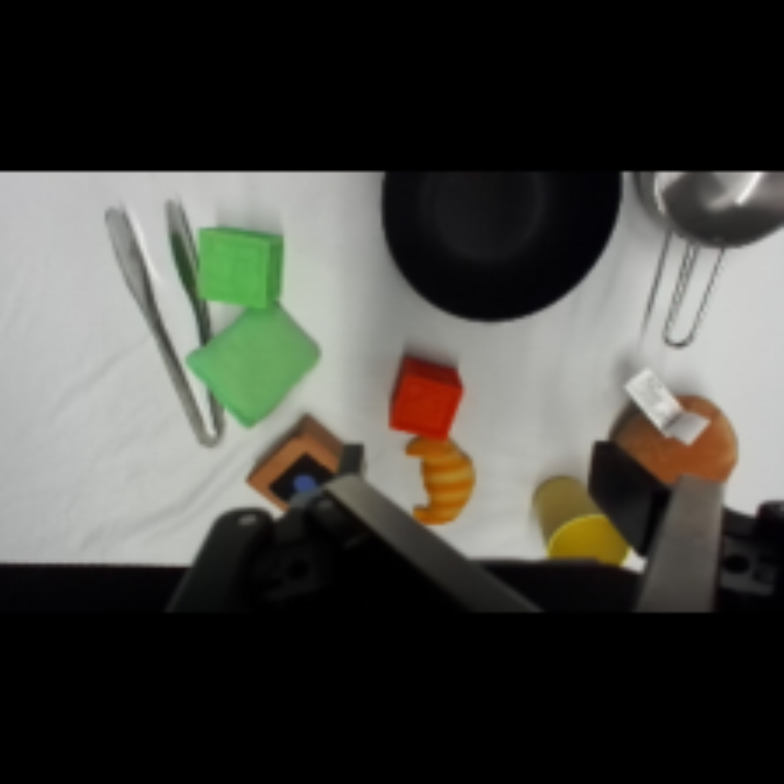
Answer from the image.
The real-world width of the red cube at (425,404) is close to 2.3 inches.
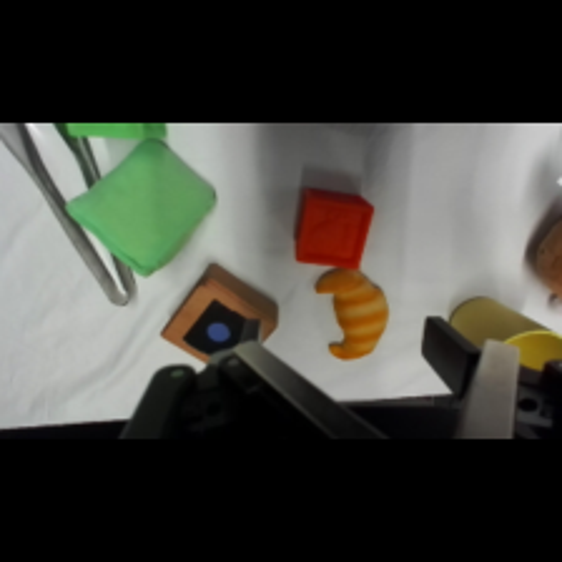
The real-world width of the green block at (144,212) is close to 3.9 inches.
